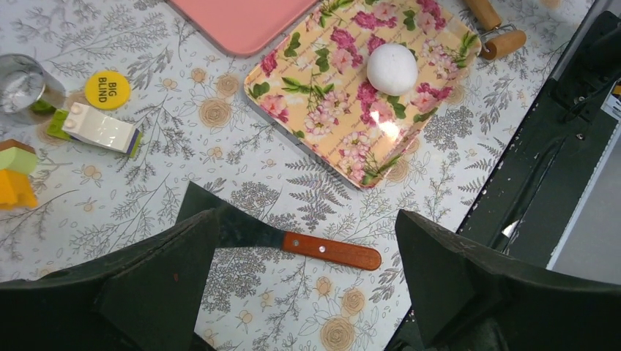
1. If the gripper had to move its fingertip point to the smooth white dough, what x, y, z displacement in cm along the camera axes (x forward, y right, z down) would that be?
(24.3, 10.1, -16.3)
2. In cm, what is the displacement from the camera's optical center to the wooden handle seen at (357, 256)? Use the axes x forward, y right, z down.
(36.1, 5.1, 8.9)
